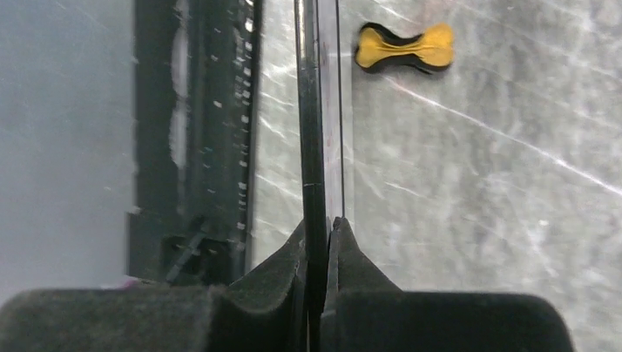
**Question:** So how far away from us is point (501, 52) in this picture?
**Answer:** 0.290m

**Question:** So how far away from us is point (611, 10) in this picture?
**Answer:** 0.266m

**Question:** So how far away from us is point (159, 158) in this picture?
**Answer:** 0.373m

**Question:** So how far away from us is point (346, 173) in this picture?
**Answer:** 0.333m

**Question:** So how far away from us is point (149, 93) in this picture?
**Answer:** 0.368m

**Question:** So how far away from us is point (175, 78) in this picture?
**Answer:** 0.359m

